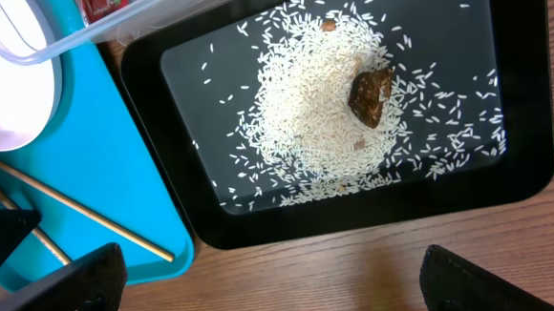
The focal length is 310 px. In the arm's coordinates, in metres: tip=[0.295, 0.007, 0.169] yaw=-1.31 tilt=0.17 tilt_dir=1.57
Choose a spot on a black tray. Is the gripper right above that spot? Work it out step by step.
Black tray: pixel (508, 178)
Where the gripper would land: (307, 112)
Offset right in the picture ≈ 0.155 m
Offset up in the picture ≈ -0.042 m
Picture right, in the arm's axes = (cos(yaw), sin(yaw)) = (cos(-1.31), sin(-1.31)) = (0.258, -0.966)
Picture up, in the arm's axes = (-sin(yaw), cos(yaw)) = (0.966, 0.258)
Move = offset right × picture right + offset up × picture up = 0.155 × (0.258, -0.966) + (-0.042) × (0.966, 0.258) = (-0.001, -0.161) m
New position = tip + move = (0.295, 0.007) + (-0.001, -0.161) = (0.294, -0.154) m
Distance to move = √((-0.001)² + (-0.161)²) = 0.161 m
Lined up (within 0.02 m)? 0.161 ≥ 0.02, so no
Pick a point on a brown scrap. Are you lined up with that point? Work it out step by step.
Brown scrap: pixel (372, 83)
Where the gripper would land: (307, 112)
Offset right in the picture ≈ 0.046 m
Offset up in the picture ≈ 0.028 m
Picture right, in the arm's axes = (cos(yaw), sin(yaw)) = (cos(-1.31), sin(-1.31)) = (0.258, -0.966)
Picture up, in the arm's axes = (-sin(yaw), cos(yaw)) = (0.966, 0.258)
Move = offset right × picture right + offset up × picture up = 0.046 × (0.258, -0.966) + 0.028 × (0.966, 0.258) = (0.039, -0.037) m
New position = tip + move = (0.295, 0.007) + (0.039, -0.037) = (0.334, -0.030) m
Distance to move = √(0.039² + (-0.037)²) = 0.054 m
Lined up (within 0.02 m)? 0.054 ≥ 0.02, so no
